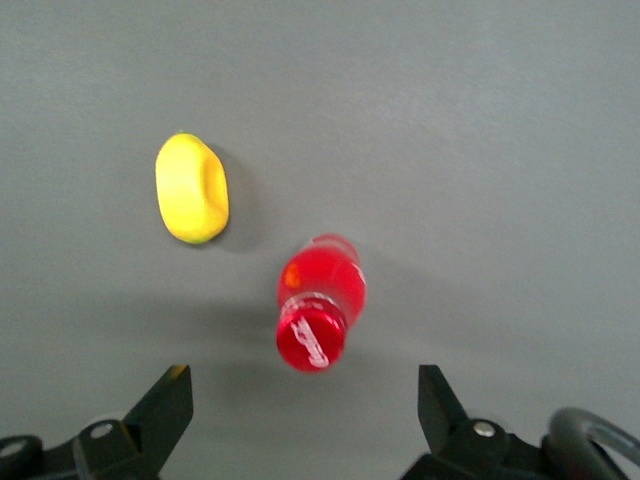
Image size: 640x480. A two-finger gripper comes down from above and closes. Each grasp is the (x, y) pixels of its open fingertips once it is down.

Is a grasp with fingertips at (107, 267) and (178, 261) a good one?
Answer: No

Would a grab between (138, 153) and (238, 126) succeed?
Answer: No

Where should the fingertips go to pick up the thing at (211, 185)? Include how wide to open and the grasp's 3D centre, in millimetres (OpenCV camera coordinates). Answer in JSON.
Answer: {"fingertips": [[144, 175], [247, 182]], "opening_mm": 79, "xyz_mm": [-98, -47, 292]}

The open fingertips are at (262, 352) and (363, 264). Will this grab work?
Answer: Yes

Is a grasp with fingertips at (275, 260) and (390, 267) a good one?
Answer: No

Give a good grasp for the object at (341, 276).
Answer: [[257, 298], [371, 308]]

